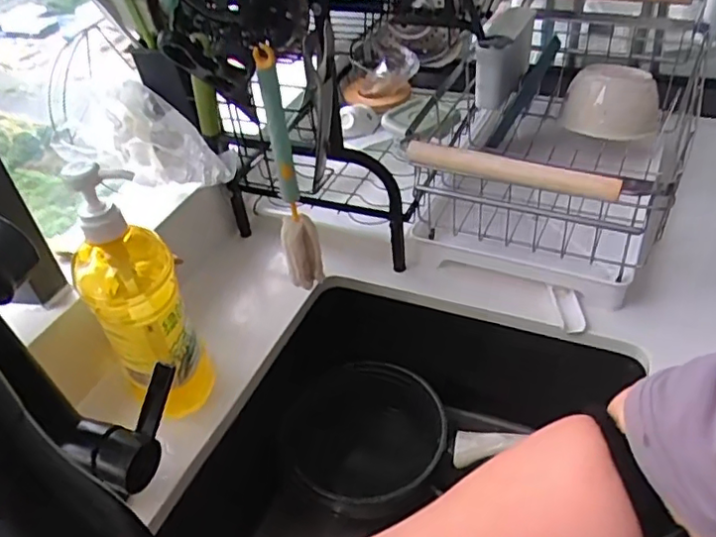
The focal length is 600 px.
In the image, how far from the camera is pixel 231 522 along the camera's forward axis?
0.91m

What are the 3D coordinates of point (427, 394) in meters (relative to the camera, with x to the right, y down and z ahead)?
(0.087, 0.157, 0.746)

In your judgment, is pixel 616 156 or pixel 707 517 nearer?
pixel 707 517

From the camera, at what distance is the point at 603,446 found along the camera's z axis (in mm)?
313

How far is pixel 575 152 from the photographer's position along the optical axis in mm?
795

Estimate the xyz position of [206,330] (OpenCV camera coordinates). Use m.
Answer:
(-0.217, 0.089, 0.863)

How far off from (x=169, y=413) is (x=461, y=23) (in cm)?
70.2

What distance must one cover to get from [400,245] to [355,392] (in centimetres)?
28.0

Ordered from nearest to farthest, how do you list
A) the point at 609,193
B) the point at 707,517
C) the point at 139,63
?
1. the point at 707,517
2. the point at 609,193
3. the point at 139,63

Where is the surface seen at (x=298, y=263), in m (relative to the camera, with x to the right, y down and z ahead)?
(-0.064, -0.006, 0.652)

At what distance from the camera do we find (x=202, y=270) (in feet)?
2.73

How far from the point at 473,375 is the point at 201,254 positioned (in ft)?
1.29

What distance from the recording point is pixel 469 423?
2.583ft

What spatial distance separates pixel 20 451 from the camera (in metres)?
0.19

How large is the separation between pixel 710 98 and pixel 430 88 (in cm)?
43.4

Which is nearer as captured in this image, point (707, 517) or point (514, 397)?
point (707, 517)

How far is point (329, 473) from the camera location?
3.034 ft

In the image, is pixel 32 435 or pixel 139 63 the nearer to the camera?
pixel 32 435

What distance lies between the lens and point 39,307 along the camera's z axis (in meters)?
0.57

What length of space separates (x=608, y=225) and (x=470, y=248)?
15.5cm

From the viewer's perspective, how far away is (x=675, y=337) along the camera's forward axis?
61.2cm

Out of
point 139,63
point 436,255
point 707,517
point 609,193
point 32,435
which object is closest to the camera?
point 32,435

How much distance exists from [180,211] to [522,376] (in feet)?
1.56
